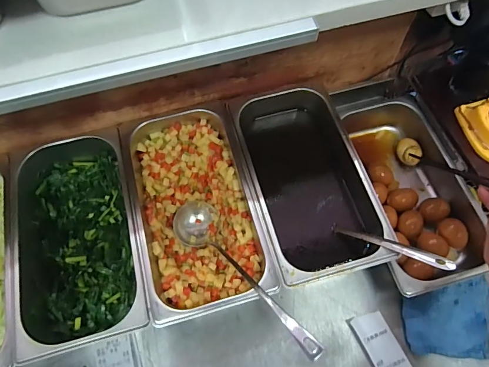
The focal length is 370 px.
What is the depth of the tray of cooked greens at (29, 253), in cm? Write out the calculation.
Endpoints: (48, 143), (83, 345)
Physical size ≈ 31.8 cm
Size in pixels = √((83 - 48)² + (345 - 143)²) = 205 px
Depth = focal length · physical size / size in pixels = 370 · 31.8 / 205 = 57.4 cm
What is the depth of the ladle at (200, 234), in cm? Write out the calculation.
Endpoints: (188, 201), (312, 359)
Physical size ≈ 28.2 cm
Size in pixels = √((312 - 188)² + (359 - 201)²) = 201 px
Depth = focal length · physical size / size in pixels = 370 · 28.2 / 201 = 51.9 cm
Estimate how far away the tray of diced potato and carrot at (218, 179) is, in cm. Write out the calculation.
Endpoints: (160, 117), (218, 310)
Physical size ≈ 32.1 cm
Size in pixels = √((218 - 160)² + (310 - 117)²) = 202 px
Depth = focal length · physical size / size in pixels = 370 · 32.1 / 202 = 58.8 cm
